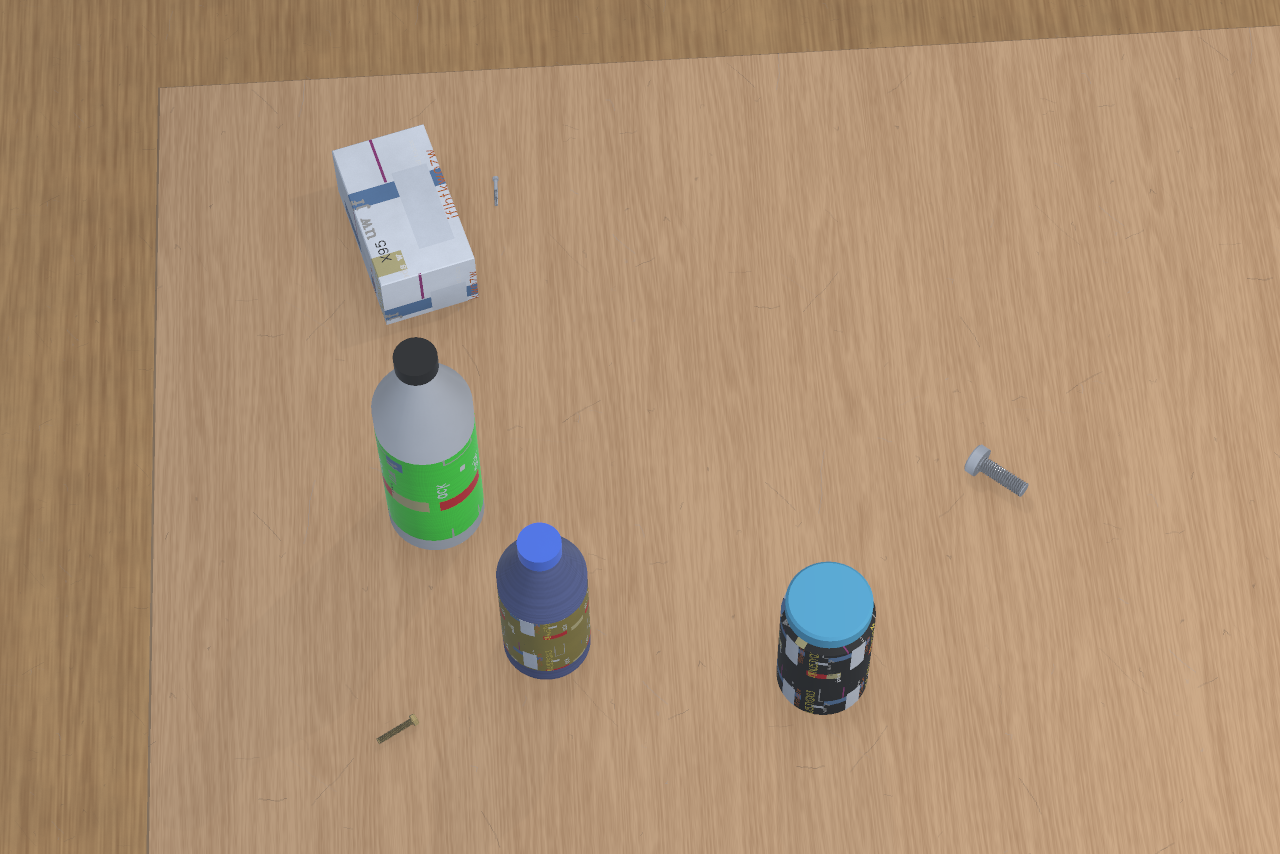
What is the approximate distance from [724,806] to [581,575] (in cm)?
19.2

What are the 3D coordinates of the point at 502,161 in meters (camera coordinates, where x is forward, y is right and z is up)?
(2.419, -0.106, 0.205)

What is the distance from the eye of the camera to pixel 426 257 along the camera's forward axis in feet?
7.58

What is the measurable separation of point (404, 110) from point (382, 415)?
397 millimetres

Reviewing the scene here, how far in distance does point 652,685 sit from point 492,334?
311 millimetres

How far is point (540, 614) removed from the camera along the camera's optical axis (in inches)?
83.25

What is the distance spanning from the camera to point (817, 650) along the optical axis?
210.0 centimetres

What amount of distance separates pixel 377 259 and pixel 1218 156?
0.65 metres

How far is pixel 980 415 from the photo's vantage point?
7.571ft

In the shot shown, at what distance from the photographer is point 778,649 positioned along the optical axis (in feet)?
7.10

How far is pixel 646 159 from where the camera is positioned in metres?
2.42

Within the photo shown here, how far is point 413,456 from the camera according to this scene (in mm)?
2134

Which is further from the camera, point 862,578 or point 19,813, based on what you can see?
point 19,813

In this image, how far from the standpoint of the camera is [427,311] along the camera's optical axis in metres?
2.35

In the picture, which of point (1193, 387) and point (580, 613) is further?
point (1193, 387)

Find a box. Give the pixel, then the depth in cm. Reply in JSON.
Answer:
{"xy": [405, 224], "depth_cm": 232.5}

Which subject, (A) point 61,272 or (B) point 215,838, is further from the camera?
(A) point 61,272

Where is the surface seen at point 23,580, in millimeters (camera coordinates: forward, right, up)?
(3237, -636, -158)
